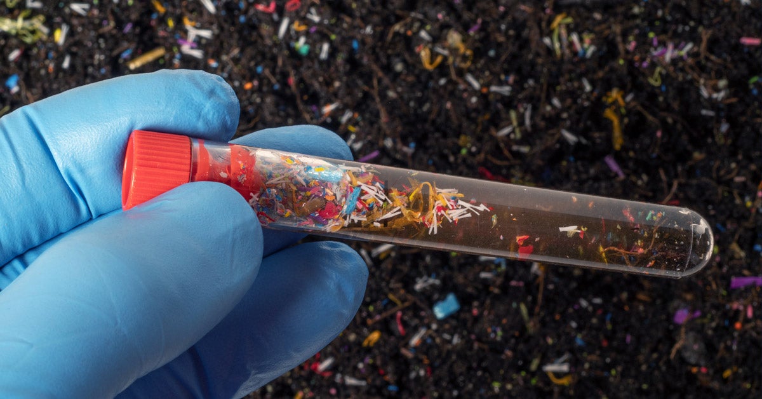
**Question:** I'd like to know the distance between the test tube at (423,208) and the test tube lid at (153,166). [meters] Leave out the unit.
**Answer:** 0.056

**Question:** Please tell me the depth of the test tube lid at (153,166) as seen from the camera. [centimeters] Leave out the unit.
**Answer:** 16.6

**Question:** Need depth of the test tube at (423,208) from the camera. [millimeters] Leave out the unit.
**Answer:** 176

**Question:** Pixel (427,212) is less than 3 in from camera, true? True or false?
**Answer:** false

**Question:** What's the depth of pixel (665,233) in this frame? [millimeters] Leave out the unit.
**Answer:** 183

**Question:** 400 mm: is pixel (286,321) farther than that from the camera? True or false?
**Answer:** false

